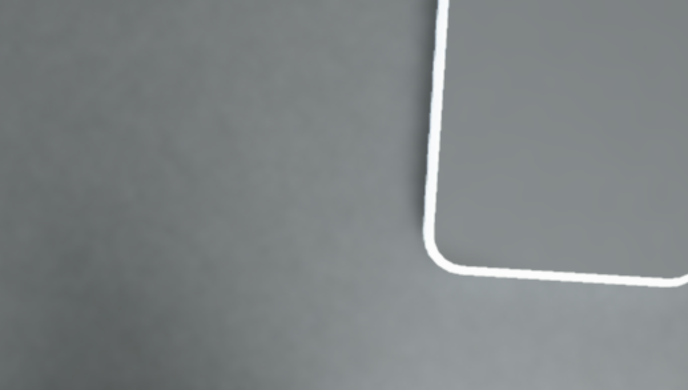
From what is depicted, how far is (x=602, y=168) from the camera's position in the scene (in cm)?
22.3

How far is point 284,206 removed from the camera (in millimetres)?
232

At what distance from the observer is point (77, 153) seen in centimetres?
23.2

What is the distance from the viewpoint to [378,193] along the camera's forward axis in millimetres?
231

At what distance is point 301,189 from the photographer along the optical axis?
232 mm

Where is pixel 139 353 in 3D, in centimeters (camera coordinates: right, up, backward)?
(-5.8, -4.5, -23.3)

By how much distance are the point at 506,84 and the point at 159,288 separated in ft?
0.363

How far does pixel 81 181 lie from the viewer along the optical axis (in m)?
0.232

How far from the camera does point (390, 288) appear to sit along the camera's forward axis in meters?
0.232

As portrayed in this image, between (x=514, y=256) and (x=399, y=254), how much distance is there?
3.1 centimetres

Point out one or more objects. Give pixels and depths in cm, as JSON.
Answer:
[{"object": "phone", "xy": [578, 91], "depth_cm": 22.2}]

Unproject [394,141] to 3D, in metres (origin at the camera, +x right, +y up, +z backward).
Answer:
(0.014, 0.015, -0.231)

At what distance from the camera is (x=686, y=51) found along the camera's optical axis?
22.2cm
